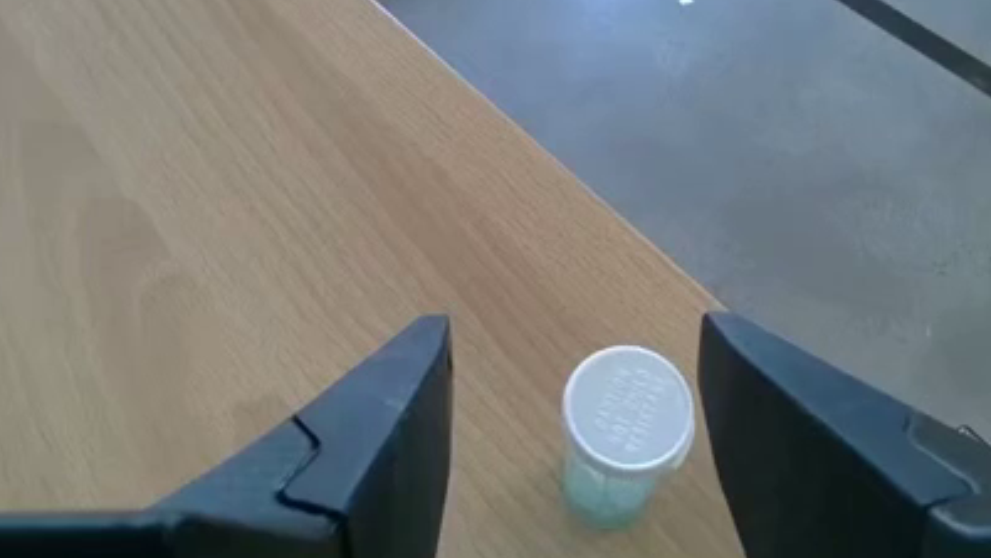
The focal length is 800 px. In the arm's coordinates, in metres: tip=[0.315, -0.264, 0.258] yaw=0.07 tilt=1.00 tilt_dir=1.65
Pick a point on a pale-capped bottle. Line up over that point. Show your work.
Pale-capped bottle: at (626, 430)
Where the gripper would land: (562, 554)
Error right in the image: about 0.011 m
Error up in the image: about 0.008 m
Image right, in the arm's axes = (cos(yaw), sin(yaw)) = (cos(0.07), sin(0.07)) = (0.998, 0.070)
Image up, in the arm's axes = (-sin(yaw), cos(yaw)) = (-0.070, 0.998)
Move = error right * image right + error up * image up = 0.011 * (0.998, 0.070) + 0.008 * (-0.070, 0.998) = (0.010, 0.009) m
Goal = tip + move = (0.315, -0.264) + (0.010, 0.009) = (0.325, -0.255) m
Distance to move = sqrt(0.010^2 + 0.009^2) = 0.013 m
Lined up before the move (within 0.02 m)? 0.013 < 0.02, so yes
